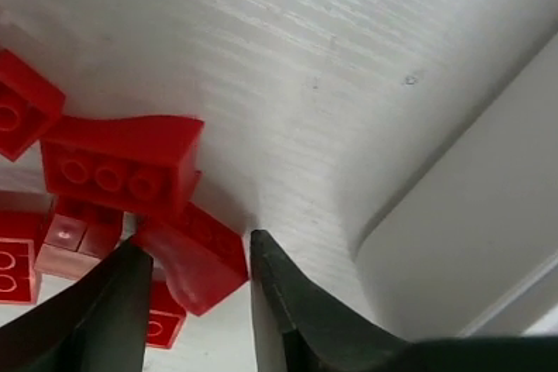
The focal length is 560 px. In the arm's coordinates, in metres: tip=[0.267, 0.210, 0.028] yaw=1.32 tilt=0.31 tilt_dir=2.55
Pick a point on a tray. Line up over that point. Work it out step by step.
Tray: pixel (529, 226)
Where the gripper would land: (200, 243)
Offset right in the image ~ 0.064 m
Offset up in the image ~ 0.028 m
Image right, in the arm's axes = (cos(yaw), sin(yaw)) = (cos(1.32), sin(1.32)) = (0.248, 0.969)
Image up, in the arm's axes = (-sin(yaw), cos(yaw)) = (-0.969, 0.248)
Move = offset right * image right + offset up * image up = 0.064 * (0.248, 0.969) + 0.028 * (-0.969, 0.248) = (-0.011, 0.069) m
Target = tip + move = (0.267, 0.210) + (-0.011, 0.069) = (0.256, 0.279) m
Distance to move = sqrt((-0.011)**2 + 0.069**2) = 0.070 m
Lined up before moving (within 0.02 m)? 0.070 >= 0.02, so no
